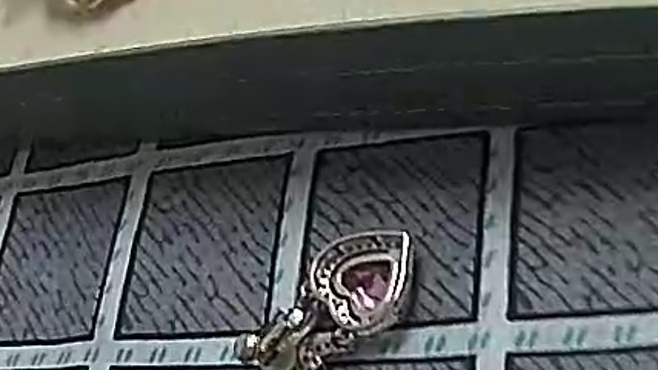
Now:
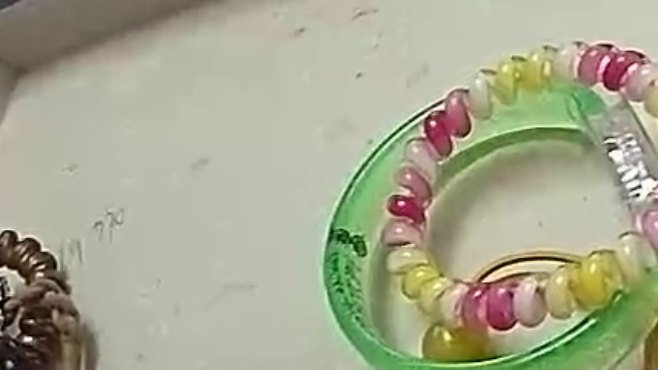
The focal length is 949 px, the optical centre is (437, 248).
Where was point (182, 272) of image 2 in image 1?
out of view
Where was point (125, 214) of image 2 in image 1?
out of view
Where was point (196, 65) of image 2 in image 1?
out of view
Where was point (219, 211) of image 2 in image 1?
out of view
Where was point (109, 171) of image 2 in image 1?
out of view
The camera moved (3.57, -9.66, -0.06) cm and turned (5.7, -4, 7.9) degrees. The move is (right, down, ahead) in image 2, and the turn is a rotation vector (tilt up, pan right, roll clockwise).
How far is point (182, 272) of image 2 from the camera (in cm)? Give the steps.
Match in image 1: out of view, so can't triangulate
Depth ≈ 24.2 cm
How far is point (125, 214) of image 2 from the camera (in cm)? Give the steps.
Match in image 1: out of view, so can't triangulate
Depth ≈ 26.4 cm
